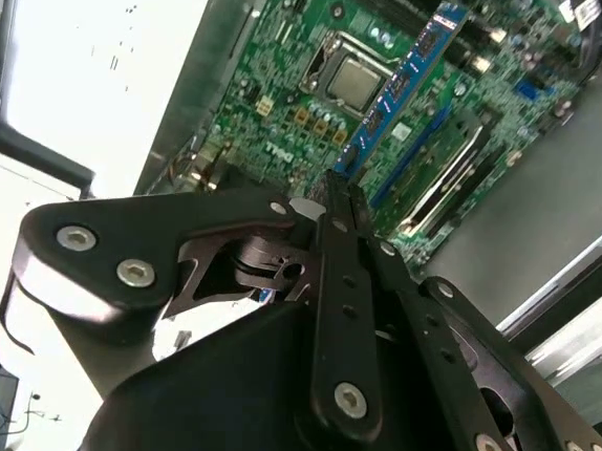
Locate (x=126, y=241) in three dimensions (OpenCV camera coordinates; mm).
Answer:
(-34, 3, 81)

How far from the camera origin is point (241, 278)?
115mm

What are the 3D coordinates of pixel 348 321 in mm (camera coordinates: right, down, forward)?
(10, 19, 84)

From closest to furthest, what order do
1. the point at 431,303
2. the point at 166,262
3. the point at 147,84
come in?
the point at 166,262
the point at 431,303
the point at 147,84

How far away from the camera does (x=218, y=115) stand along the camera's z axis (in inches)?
14.05

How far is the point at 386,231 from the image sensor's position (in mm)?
326

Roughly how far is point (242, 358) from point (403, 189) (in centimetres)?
28.2

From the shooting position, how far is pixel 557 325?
0.24 meters

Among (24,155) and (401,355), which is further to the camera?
(24,155)

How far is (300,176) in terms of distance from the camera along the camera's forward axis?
1.240ft

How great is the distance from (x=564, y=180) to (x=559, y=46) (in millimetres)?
102

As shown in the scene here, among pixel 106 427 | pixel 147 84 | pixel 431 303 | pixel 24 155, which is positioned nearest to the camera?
pixel 106 427

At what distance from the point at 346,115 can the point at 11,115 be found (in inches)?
9.10

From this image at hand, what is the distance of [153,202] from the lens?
0.09 meters

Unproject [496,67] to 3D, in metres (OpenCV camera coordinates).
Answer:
(0.151, -0.122, 0.316)

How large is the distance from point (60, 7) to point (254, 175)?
0.695 ft

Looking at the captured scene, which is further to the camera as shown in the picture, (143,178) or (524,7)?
(524,7)

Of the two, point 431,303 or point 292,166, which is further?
point 292,166

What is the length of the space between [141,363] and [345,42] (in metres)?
0.30

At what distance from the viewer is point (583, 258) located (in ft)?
0.75

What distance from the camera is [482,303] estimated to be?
299 mm

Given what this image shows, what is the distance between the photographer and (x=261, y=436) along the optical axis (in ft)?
0.20

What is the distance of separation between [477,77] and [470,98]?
0.03 meters
